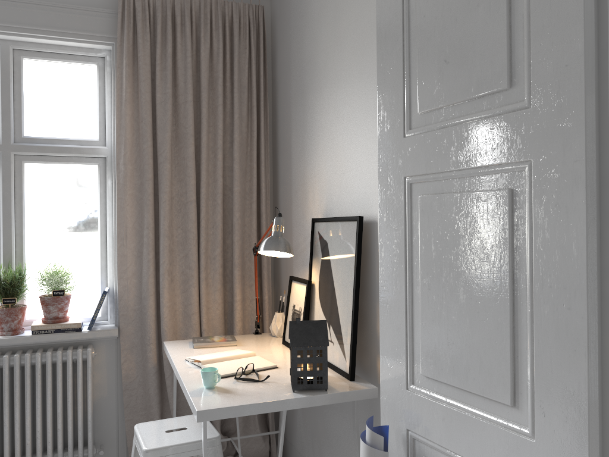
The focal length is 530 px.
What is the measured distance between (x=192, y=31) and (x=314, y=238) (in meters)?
1.43

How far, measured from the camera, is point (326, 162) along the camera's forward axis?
2.40 m

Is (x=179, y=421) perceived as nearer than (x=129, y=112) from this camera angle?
Yes

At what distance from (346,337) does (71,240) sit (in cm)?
173

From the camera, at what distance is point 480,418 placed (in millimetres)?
1273

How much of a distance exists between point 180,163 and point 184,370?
1213mm

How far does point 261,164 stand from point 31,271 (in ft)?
4.51

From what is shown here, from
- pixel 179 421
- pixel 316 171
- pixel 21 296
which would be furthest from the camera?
pixel 21 296

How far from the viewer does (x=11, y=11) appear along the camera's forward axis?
8.80 feet

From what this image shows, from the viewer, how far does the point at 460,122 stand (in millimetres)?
1316

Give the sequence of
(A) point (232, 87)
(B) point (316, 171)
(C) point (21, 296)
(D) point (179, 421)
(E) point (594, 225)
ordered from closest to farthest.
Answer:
(E) point (594, 225) < (D) point (179, 421) < (B) point (316, 171) < (C) point (21, 296) < (A) point (232, 87)

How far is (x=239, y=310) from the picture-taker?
2902 millimetres

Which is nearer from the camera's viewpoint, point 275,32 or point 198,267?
point 198,267

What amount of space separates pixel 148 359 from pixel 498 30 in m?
2.33

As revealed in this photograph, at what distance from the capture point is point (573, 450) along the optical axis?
1.06m

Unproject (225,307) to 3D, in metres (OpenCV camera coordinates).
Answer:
(-0.45, 0.46, 3.00)

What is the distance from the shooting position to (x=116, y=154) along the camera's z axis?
286 cm

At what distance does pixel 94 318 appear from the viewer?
2752 mm

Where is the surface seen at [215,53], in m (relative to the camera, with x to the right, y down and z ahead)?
(-0.50, -0.98, 2.98)

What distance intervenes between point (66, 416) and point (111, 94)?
175cm

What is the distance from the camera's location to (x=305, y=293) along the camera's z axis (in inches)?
93.6

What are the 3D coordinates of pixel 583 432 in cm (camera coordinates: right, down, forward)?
(55, 41, 104)

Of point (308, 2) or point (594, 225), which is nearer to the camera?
point (594, 225)
